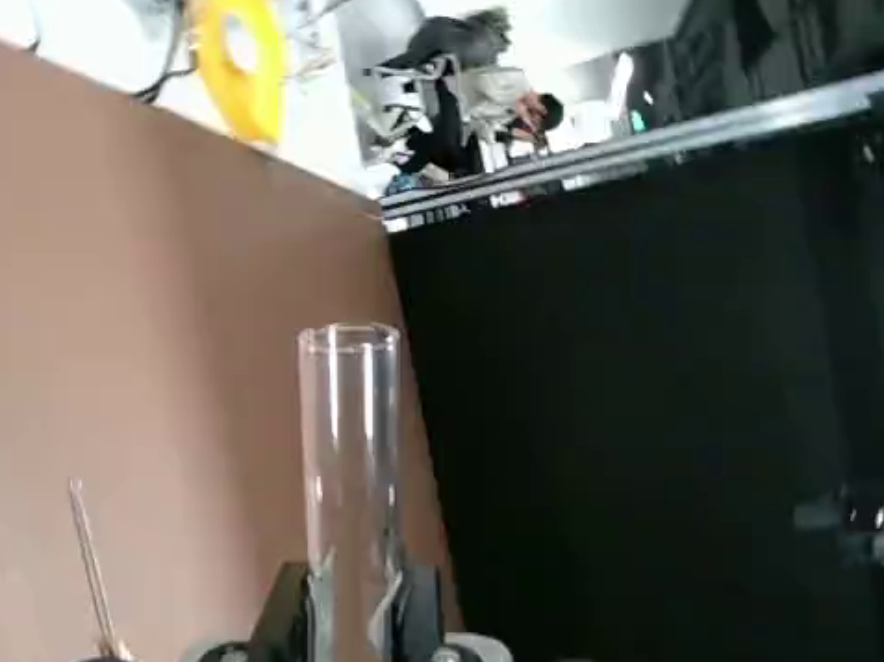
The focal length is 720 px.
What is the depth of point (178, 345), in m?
0.60
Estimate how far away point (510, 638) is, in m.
1.41
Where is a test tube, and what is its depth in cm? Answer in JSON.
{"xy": [349, 362], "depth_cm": 12.6}
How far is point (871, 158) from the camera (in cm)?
117.2
